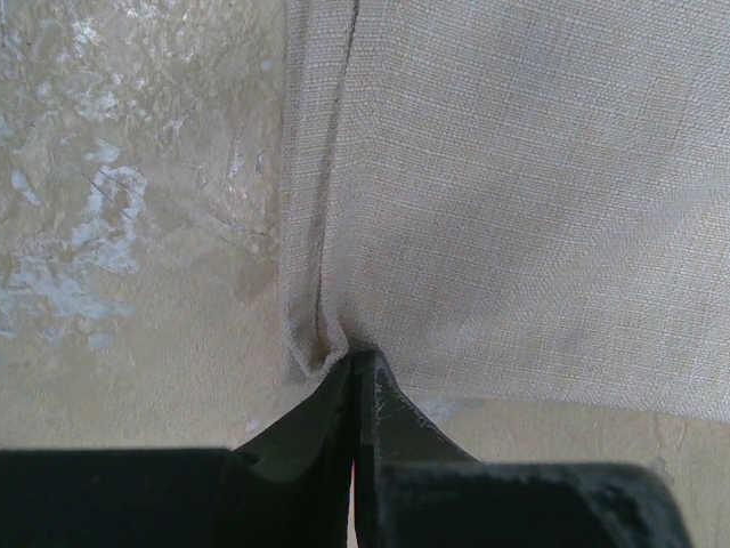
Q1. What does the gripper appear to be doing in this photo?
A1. It appears to be gripping a piece of fabric by its corner, perhaps to fold or move it.

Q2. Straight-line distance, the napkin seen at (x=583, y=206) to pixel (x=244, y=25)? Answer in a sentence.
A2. The napkin seen at (x=583, y=206) and pixel (x=244, y=25) are 4 inches apart.

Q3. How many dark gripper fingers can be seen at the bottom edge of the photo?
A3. Two dark gripper fingers can be seen.

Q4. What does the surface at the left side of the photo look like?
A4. It is a tan or beige surface with shiny, pale, worn-looking patches.

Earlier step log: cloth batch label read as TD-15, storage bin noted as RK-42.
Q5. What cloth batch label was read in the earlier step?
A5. The cloth batch label was TD-15.

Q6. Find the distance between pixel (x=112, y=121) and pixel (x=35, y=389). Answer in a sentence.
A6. Pixel (x=35, y=389) lies at a distance from pixel (x=112, y=121) of about 3 inches.

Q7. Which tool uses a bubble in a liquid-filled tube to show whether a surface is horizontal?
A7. A spirit level

